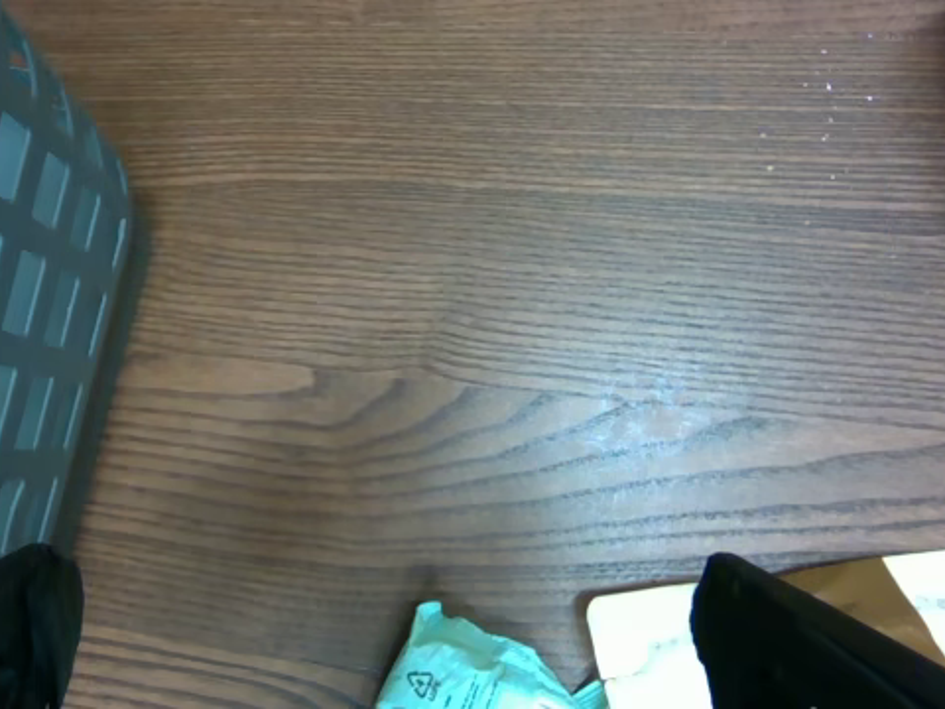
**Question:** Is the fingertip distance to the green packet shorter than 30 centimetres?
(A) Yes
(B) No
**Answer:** (A)

